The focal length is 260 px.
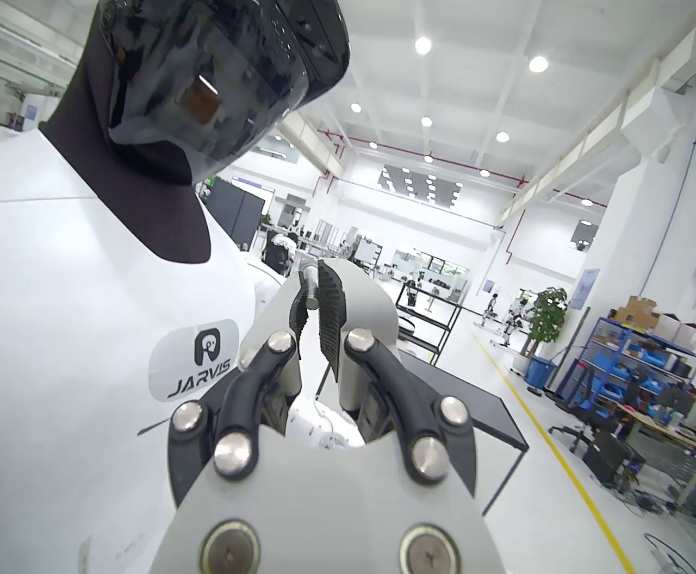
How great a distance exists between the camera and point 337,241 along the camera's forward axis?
727.5 centimetres

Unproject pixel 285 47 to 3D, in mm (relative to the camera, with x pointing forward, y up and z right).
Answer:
(204, 186, -39)

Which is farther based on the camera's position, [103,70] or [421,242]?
[421,242]

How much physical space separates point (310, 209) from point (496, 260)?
529.8cm

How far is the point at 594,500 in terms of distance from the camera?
78.48 inches

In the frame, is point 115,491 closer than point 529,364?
Yes

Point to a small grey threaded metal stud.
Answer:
(309, 287)

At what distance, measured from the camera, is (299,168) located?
280.30 inches

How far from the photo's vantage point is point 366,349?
3.28 inches

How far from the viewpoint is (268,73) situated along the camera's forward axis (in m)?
0.214

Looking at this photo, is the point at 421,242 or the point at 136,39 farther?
the point at 421,242

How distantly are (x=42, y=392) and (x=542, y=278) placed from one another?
26.874 feet

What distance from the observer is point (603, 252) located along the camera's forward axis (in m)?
4.052

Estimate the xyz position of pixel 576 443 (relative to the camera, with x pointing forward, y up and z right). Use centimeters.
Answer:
(271.3, -187.4, 274.9)

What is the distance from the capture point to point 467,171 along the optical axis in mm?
7164

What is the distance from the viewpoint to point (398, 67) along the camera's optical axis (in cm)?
477.8

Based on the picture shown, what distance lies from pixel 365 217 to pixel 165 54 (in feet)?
24.635

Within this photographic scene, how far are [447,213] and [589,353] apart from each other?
4556 mm
